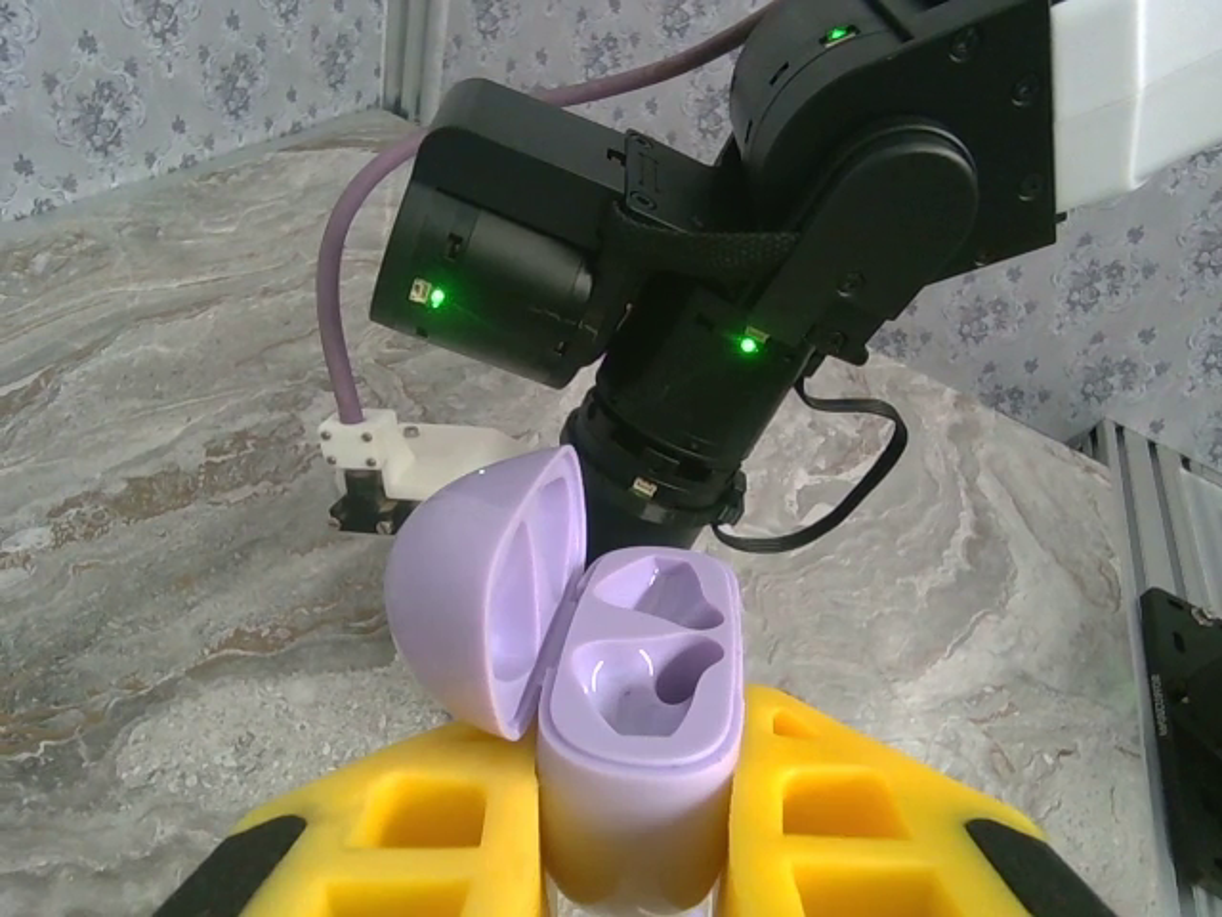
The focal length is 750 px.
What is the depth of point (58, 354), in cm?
38.8
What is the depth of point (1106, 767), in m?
0.386
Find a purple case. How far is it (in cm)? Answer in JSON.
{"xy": [621, 650], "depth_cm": 7.8}
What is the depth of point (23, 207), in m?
0.476
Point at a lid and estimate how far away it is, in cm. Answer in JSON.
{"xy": [489, 554], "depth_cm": 7.2}
